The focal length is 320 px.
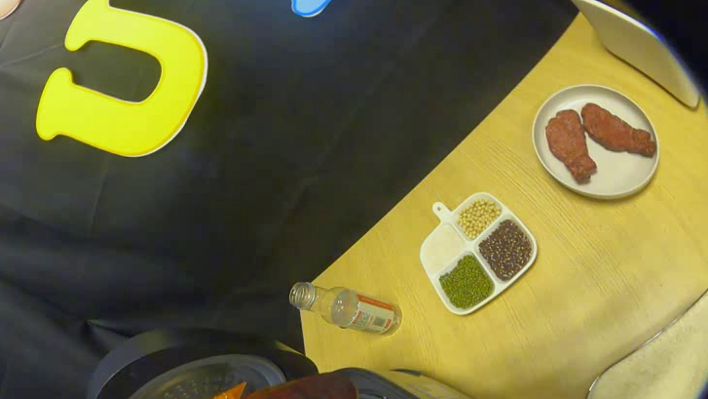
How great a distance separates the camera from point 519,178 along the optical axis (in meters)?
0.462

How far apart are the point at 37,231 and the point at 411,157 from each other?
89.3 centimetres

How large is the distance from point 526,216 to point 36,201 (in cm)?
95.3

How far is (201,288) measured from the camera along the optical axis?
26.99 inches

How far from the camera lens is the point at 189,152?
51.3 centimetres

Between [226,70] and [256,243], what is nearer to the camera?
[226,70]

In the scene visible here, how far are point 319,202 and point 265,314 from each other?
42.0 cm

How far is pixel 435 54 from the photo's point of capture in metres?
0.536

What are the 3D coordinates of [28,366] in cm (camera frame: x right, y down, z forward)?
(-81.9, 45.7, 35.1)

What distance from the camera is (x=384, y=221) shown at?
0.682m

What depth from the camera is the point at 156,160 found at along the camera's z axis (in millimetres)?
497

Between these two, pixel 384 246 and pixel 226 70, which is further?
pixel 384 246

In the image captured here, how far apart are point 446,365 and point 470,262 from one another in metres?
0.173

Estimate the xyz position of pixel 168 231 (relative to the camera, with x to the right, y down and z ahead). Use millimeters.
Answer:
(-390, 67, 581)

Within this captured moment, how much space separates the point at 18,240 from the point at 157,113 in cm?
56.4

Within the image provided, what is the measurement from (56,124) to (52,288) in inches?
22.23

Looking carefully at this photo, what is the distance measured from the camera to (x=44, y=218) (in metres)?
0.454

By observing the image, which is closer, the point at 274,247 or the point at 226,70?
the point at 226,70

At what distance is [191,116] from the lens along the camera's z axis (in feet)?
1.574

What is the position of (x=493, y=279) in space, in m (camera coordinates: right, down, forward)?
(0.202, 0.113, 0.398)

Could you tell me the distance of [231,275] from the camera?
690 millimetres
